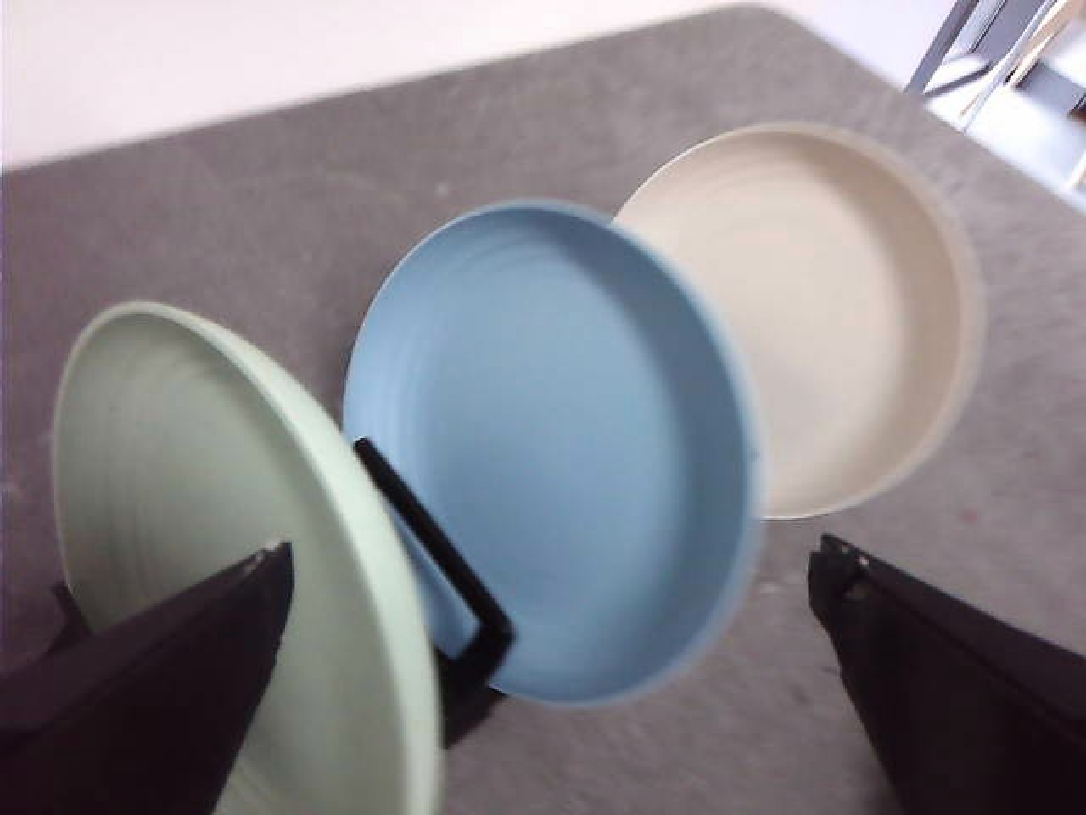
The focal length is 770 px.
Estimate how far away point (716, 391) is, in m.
0.28
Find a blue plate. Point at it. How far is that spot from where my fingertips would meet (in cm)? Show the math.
Where the fingertips would meet: at (555, 564), depth ≈ 13.3 cm
Blue plate: at (540, 381), depth ≈ 34.4 cm
Ahead = object depth - fingertip depth = 34.4 - 13.3 = 21.1 cm
Right of the fingertips ≈ -0.7 cm
Down from the fingertips ≈ -3.9 cm
Straight-line distance = sqrt(ahead^2 + right^2 + down^2) = sqrt(21.1^2 + (-0.7)^2 + (-3.9)^2) = 21.5 cm
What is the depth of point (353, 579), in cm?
15.3
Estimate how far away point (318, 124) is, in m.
0.58
